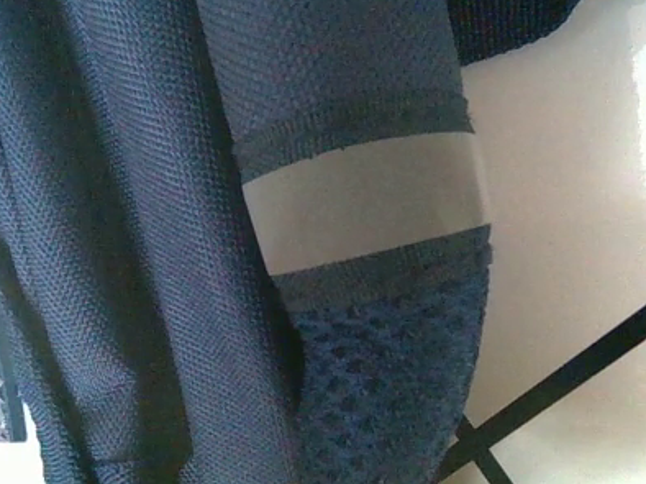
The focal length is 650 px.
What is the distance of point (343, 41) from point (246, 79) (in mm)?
12

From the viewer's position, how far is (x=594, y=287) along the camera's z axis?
3.84 inches

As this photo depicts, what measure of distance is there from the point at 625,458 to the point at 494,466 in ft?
0.072

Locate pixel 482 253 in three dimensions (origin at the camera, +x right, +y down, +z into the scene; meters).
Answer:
(0.019, 0.001, 0.076)

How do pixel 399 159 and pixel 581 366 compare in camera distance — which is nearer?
pixel 399 159

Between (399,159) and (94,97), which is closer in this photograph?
(399,159)

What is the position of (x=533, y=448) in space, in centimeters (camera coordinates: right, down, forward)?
(3.5, 3.4, 10.4)

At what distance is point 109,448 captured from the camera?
0.107m

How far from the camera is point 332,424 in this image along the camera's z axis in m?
0.072

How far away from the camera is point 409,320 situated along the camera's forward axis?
7.3 cm

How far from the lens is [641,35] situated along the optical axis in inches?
3.62

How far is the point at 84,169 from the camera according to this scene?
0.341ft

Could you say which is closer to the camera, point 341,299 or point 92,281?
point 341,299

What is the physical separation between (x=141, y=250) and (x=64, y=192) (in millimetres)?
15

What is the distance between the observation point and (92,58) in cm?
10.1

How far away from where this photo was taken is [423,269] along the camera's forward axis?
0.073 metres

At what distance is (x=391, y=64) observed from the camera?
7.4 cm

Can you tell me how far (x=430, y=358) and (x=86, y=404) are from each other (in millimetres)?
63

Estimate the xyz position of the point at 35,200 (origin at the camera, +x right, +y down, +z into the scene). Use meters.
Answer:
(-0.045, -0.006, 0.101)

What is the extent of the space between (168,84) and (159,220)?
0.070 feet

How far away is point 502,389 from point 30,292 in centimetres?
8.1
